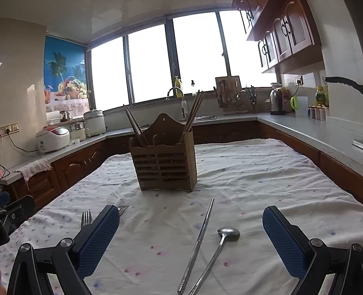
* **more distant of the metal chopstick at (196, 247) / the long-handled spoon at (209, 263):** The metal chopstick
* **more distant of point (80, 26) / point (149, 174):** Point (80, 26)
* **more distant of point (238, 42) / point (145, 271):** Point (238, 42)
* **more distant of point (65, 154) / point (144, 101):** Point (144, 101)
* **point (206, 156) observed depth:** 63.3 centimetres
